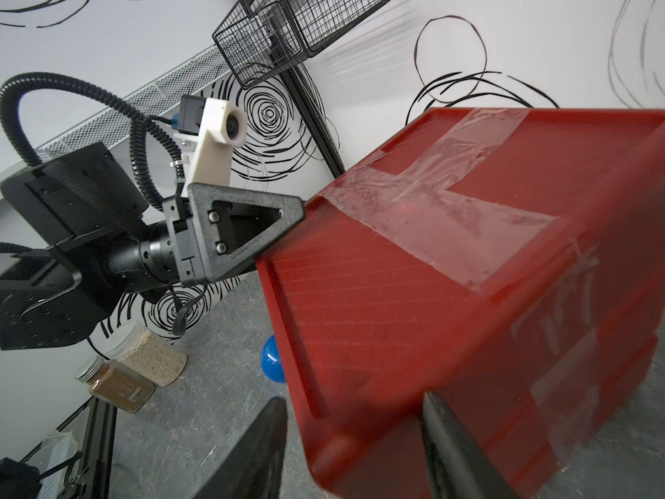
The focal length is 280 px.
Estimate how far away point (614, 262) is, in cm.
11.6
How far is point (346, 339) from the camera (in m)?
0.129
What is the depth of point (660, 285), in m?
0.155
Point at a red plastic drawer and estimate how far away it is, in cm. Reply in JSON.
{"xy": [458, 271], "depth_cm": 12.5}
